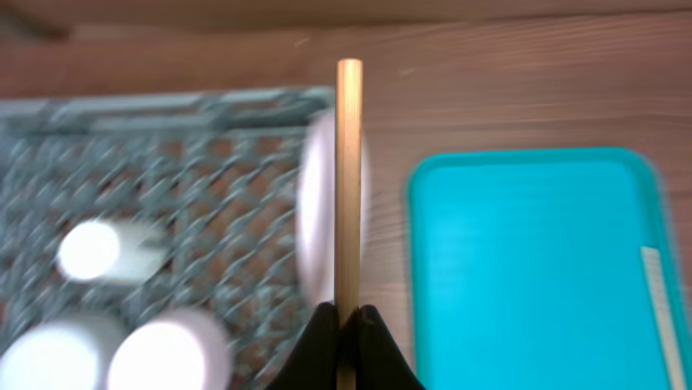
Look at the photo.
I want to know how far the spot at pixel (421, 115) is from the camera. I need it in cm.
48.5

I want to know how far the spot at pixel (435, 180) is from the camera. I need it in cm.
46.2

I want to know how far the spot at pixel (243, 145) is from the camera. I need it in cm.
47.4

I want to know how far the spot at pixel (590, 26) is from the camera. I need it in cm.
49.5

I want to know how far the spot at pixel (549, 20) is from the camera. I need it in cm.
50.1

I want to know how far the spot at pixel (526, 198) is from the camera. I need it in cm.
44.9

